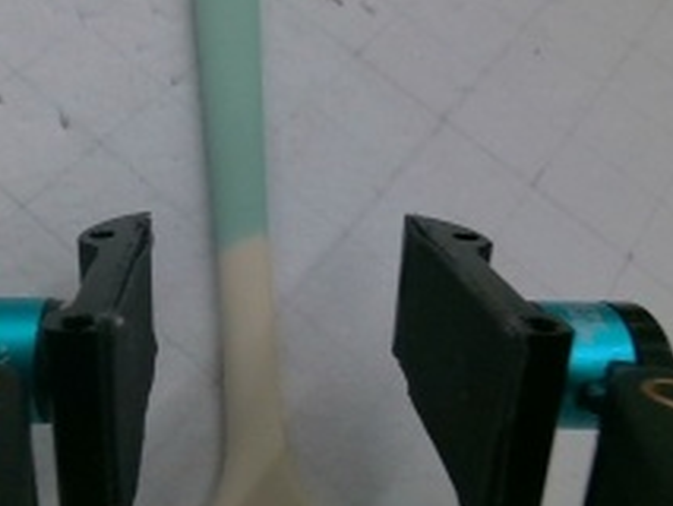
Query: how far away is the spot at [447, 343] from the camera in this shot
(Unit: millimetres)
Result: about 89 millimetres
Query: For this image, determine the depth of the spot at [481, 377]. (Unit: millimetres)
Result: about 80 millimetres
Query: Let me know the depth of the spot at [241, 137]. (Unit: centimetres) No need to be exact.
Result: about 13 centimetres
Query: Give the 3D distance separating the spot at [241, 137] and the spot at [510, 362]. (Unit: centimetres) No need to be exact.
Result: about 8 centimetres
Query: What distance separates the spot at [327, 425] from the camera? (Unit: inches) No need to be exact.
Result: about 5 inches
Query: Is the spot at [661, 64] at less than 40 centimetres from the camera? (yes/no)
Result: yes
